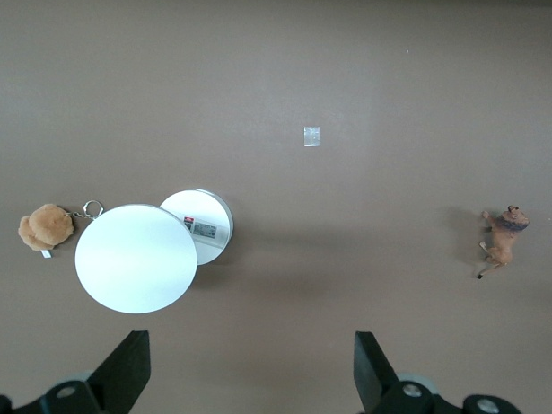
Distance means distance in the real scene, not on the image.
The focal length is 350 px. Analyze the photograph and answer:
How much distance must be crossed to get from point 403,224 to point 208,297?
344mm

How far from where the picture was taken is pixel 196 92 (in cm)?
53.9

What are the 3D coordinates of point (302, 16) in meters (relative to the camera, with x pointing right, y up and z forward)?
(0.039, 0.289, 0.526)

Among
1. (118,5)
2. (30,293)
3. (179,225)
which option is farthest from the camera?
(30,293)

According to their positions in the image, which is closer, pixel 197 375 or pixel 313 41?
pixel 313 41

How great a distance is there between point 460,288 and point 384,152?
26.5cm

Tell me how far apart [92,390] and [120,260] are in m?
0.258

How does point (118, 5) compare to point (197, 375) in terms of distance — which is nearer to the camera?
point (118, 5)

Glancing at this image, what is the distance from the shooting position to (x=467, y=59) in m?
0.534

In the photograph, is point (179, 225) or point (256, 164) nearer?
point (179, 225)

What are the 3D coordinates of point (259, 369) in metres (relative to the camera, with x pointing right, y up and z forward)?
(-0.028, -0.281, 0.599)

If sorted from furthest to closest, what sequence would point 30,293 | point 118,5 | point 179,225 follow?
point 30,293, point 118,5, point 179,225

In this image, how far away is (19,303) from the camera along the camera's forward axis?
0.583 metres

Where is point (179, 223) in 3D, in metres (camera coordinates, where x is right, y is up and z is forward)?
(-0.098, -0.016, 0.353)

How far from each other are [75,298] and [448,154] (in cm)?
65.9

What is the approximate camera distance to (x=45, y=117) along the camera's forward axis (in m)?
0.544

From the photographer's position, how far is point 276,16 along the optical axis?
52.6cm

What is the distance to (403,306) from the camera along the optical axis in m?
0.585

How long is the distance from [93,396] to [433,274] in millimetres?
574

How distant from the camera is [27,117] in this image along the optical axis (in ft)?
1.784

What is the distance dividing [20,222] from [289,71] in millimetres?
500

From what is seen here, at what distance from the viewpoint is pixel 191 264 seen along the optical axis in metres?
0.361

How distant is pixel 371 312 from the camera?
1.922 feet
